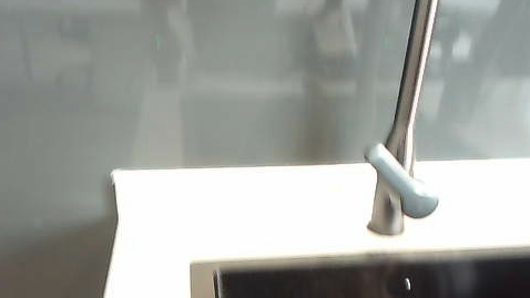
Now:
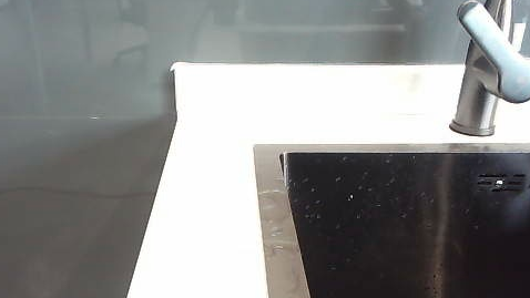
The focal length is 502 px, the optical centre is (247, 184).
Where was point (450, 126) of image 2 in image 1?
[367, 226]
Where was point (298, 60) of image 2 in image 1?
[232, 163]
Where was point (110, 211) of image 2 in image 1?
out of view
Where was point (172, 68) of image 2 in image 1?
[112, 174]
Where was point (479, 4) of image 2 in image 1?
[383, 143]
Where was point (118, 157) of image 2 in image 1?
[62, 254]
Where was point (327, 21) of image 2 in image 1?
[257, 130]
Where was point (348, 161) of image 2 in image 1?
[276, 275]
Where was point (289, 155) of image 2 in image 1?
[222, 273]
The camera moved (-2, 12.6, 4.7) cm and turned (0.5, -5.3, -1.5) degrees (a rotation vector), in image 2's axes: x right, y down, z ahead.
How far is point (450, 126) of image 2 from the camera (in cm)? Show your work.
In image 1: (367, 226)
Lens distortion: small
Without the rotation = (367, 226) rotated by (-0.5, 5.3, 1.5) degrees = (416, 235)
Shift in y = 235 - 126 = 109 px
Pixels from centre = 235 - 184 = 51 px
Depth = (focal length * move down - pixels from centre * move ahead) / shift = (502 * 12.6 - 51 * 4.7) / 109 = (6325.2 - 239.7) / 109 = 6085.5 / 109 = 55.8 cm
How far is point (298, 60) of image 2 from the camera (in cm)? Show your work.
In image 1: (232, 163)
Lens distortion: small
Without the rotation = (232, 163) rotated by (-0.5, 5.3, 1.5) degrees = (279, 168)
Shift in y = 168 - 60 = 108 px
Pixels from centre = 168 - 184 = -16 px
Depth = (focal length * move down - pixels from centre * move ahead) / shift = (502 * 12.6 - (-16) * 4.7) / 108 = (6325.2 - (-75.2)) / 108 = 6400.4 / 108 = 59.3 cm
